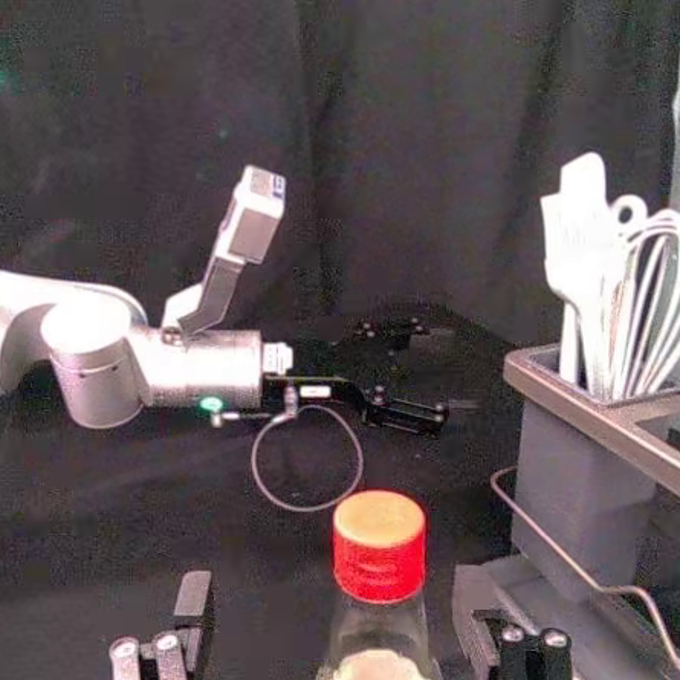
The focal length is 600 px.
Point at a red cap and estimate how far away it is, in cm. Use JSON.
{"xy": [379, 524], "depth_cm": 18.9}
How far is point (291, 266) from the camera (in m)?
0.860
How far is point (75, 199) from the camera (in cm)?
77.0
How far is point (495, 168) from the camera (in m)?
0.857
